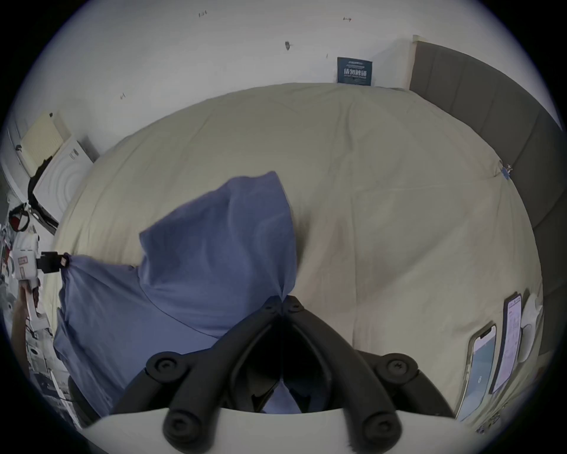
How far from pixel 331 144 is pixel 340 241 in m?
0.167

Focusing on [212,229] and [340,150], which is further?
[340,150]

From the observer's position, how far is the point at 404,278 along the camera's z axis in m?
0.134

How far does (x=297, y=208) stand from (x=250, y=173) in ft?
0.299

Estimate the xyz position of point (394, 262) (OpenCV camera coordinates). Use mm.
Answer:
(112, 36, 143)

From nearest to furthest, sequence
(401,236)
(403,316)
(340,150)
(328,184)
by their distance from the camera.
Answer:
(403,316), (401,236), (328,184), (340,150)

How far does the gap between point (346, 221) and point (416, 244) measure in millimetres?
87

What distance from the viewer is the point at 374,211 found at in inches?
6.79

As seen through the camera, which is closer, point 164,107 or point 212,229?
point 212,229

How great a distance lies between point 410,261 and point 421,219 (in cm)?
5.9

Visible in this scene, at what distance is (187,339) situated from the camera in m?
0.125

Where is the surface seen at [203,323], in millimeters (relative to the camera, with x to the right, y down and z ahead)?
(-78, 93, 133)

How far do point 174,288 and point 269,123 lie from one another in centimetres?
32.8

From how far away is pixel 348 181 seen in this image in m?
0.197

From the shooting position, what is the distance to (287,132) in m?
0.272

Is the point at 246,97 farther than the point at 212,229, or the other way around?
the point at 246,97

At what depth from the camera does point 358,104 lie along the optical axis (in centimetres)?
33.4

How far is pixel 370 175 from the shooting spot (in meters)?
0.198

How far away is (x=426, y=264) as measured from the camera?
0.135 metres

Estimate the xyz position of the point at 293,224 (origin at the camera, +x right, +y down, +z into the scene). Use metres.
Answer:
(0.011, -0.003, 0.177)

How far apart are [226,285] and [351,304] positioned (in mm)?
116

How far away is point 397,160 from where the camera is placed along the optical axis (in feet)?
0.686

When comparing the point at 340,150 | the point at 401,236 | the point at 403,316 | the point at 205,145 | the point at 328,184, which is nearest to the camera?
the point at 403,316
